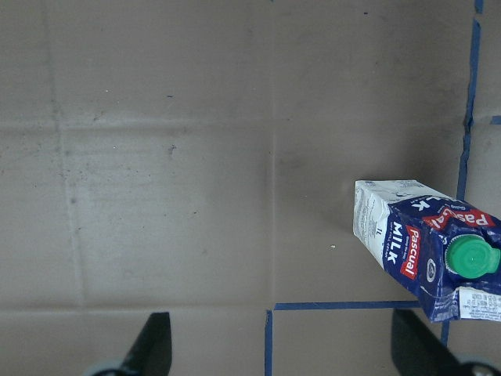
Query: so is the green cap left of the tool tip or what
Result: No.
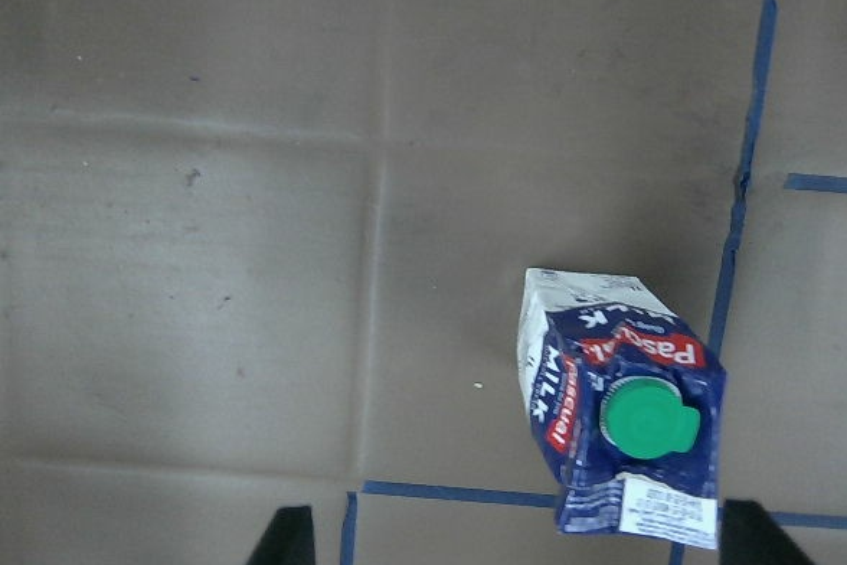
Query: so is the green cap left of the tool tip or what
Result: No.
